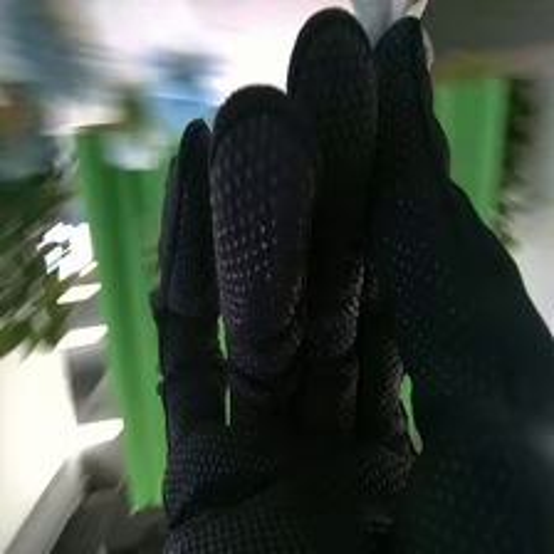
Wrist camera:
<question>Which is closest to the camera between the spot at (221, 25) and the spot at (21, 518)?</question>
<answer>spot at (221, 25)</answer>
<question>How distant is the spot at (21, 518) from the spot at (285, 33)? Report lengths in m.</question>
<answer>3.57</answer>
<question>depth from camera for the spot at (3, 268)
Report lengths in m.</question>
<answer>2.29</answer>
